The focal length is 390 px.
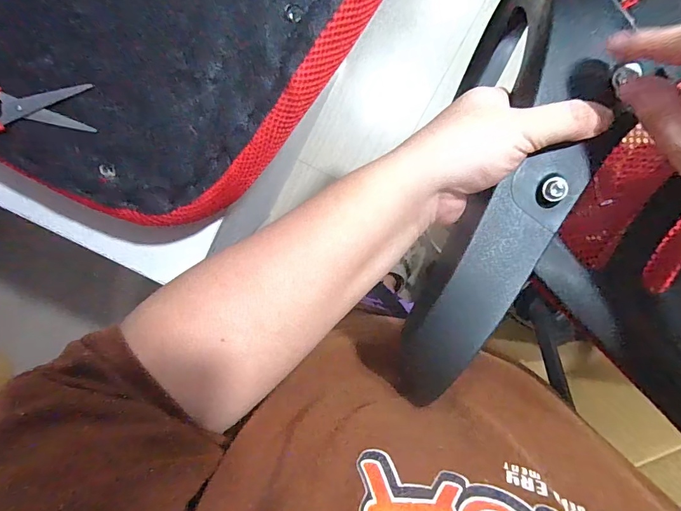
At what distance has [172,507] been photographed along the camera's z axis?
0.483 feet

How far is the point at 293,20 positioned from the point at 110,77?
5.89 inches

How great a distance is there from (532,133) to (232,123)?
211 millimetres

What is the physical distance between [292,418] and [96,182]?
25.3cm

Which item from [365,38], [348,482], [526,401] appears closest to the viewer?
[348,482]

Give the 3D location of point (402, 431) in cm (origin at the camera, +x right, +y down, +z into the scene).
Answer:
(3.1, 8.9, 20.2)

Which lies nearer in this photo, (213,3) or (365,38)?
(213,3)

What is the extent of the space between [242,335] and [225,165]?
0.168 metres

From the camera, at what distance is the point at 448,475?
17.2 cm

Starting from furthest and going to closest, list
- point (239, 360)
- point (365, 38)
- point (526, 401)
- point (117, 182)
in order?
1. point (365, 38)
2. point (117, 182)
3. point (526, 401)
4. point (239, 360)

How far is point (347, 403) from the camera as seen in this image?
0.228 m

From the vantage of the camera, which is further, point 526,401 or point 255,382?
point 526,401

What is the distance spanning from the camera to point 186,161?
310mm

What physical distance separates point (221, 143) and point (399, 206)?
172mm

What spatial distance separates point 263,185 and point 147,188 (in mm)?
766

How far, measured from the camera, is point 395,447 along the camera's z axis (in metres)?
0.185

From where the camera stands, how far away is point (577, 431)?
0.258 metres

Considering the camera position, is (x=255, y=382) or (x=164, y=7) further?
(x=164, y=7)

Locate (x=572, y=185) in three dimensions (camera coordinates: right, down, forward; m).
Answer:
(0.130, -0.039, 0.235)

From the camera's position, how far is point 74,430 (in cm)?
16.0

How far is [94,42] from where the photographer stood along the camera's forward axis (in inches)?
11.41

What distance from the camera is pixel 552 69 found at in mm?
229

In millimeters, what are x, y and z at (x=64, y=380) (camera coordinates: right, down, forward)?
(-135, 61, 180)
